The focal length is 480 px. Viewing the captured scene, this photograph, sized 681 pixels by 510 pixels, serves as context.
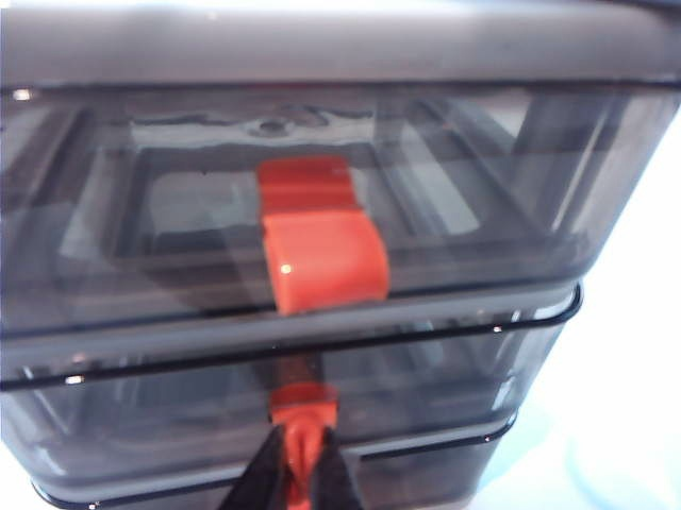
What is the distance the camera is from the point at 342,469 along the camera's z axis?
83 millimetres
